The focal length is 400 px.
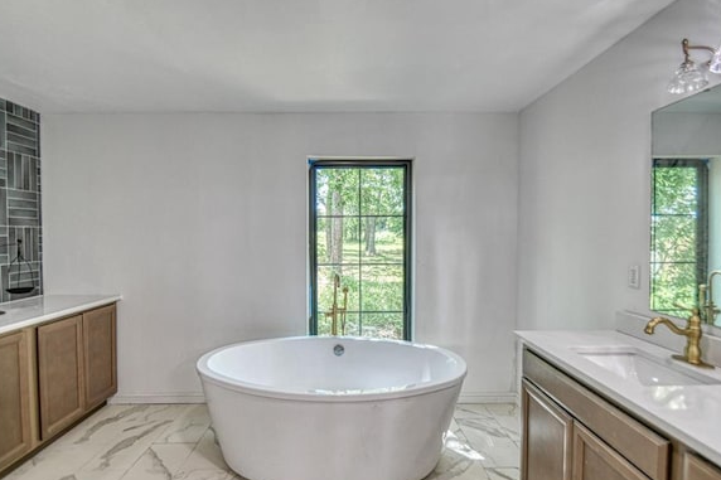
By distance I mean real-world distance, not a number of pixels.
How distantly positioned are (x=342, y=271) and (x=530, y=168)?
1.73 meters

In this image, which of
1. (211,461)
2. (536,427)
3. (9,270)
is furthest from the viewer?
(9,270)

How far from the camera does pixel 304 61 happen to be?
2301 millimetres

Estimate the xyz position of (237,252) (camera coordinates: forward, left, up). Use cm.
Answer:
(326, 102, -10)

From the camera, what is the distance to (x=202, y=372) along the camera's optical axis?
2249mm

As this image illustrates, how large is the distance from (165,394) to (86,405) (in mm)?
568

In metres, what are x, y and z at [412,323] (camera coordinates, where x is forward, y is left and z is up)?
(3.37, -0.43, -0.70)

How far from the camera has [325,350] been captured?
3.07 meters

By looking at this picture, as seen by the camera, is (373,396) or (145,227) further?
(145,227)

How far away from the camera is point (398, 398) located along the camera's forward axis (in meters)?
2.04

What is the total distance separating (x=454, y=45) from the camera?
2.15 metres

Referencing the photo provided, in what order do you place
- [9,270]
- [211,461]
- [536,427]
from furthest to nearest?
[9,270] > [211,461] > [536,427]

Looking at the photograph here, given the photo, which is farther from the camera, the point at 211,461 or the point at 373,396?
the point at 211,461

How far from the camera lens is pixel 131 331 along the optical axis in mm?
3216

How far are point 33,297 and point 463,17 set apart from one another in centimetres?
358

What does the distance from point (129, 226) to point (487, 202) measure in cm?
296

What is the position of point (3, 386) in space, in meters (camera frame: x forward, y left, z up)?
(2.13, 1.98, -0.81)

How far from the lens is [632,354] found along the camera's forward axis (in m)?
1.78

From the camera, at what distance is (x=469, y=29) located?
1984 millimetres

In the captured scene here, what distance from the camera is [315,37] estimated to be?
2021 millimetres

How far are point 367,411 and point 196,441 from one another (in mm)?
1383

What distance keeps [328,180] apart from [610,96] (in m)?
2.07

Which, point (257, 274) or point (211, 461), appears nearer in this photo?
point (211, 461)
